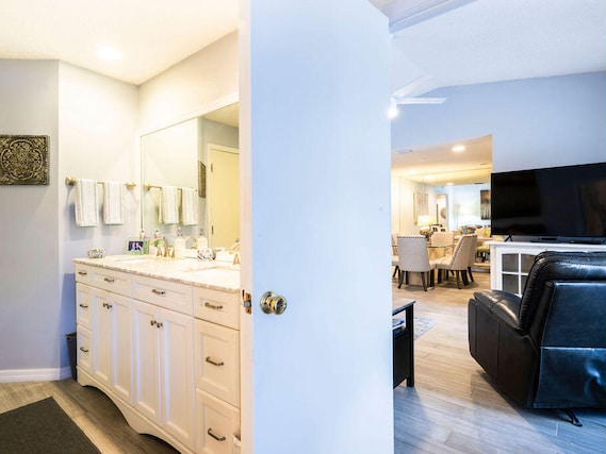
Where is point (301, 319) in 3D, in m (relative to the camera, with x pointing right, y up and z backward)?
(0.00, -0.29, -0.98)

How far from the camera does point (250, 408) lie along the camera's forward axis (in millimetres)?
867

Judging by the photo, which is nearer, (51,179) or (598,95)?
(51,179)

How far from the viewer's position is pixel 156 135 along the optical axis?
2792mm

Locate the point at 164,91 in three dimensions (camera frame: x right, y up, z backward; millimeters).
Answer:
(-1192, 1161, -2679)

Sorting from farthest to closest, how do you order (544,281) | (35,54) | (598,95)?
(598,95) → (35,54) → (544,281)

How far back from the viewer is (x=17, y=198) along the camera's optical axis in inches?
94.6

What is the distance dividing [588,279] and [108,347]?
277 cm

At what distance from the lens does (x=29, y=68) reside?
95.1 inches

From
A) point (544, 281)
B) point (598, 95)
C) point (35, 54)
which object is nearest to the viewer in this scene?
point (544, 281)

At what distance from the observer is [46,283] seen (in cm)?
243

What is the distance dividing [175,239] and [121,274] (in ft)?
2.52

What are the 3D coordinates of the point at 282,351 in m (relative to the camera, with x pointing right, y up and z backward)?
(-0.06, -0.37, -0.92)

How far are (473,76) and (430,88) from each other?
19.7 inches

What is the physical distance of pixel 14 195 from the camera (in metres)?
2.40

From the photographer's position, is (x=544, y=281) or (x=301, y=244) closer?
(x=301, y=244)

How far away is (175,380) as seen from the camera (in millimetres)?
1536

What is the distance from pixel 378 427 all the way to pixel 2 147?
3.17m

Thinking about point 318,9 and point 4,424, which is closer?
point 318,9

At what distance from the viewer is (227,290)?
1.30m

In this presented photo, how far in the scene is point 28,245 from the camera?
2416 mm

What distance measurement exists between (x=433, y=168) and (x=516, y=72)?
3357 millimetres

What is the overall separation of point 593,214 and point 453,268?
2174 mm
